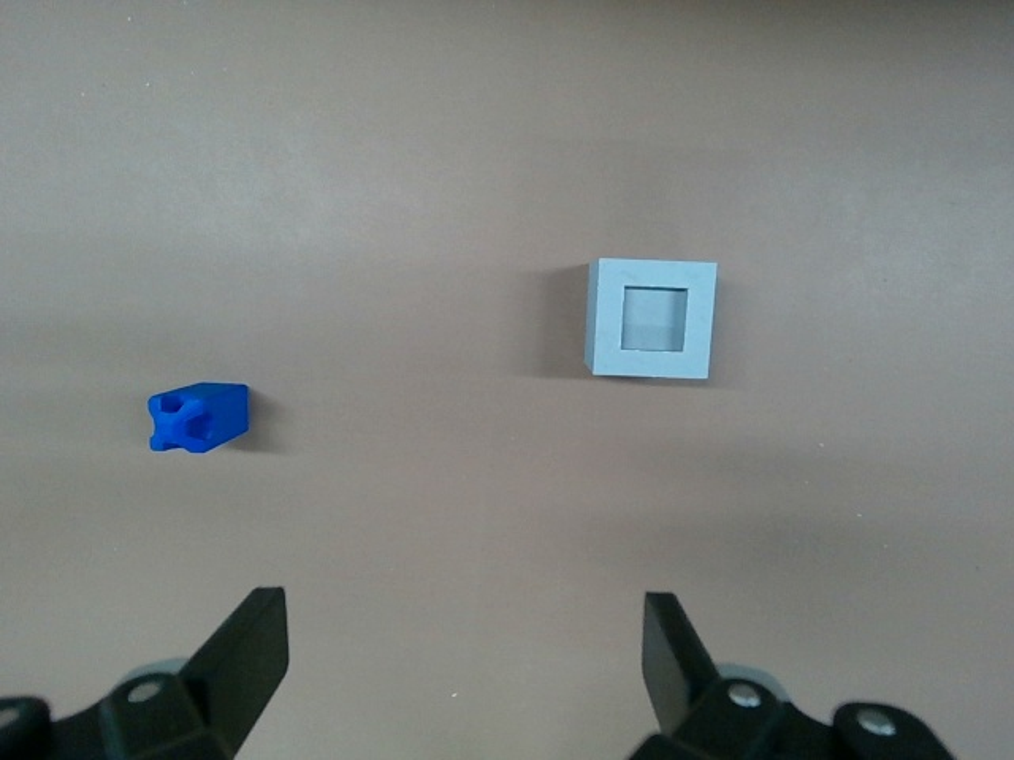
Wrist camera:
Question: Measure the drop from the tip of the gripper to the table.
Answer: around 16.1 in

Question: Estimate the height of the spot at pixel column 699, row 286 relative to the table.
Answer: around 3.1 in

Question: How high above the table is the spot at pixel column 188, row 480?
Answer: around 0.0 in

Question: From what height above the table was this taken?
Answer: around 21.9 in

